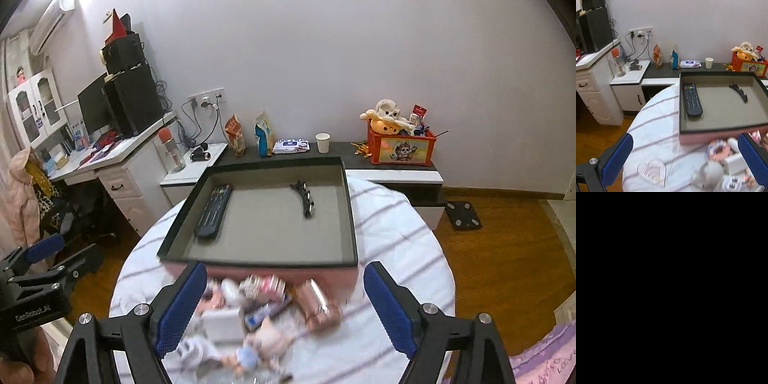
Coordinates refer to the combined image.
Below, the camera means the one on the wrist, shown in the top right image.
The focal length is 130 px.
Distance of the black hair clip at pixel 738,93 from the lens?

About 0.394 meters from the camera.

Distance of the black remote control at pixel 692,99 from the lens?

About 0.371 meters from the camera.

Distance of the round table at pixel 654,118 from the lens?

About 0.352 meters from the camera.

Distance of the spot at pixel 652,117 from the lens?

About 0.354 meters from the camera.

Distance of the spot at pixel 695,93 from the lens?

About 0.389 meters from the camera.

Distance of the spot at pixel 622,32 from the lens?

About 1.103 meters from the camera.

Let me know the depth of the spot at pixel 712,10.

Maybe 0.897 meters.

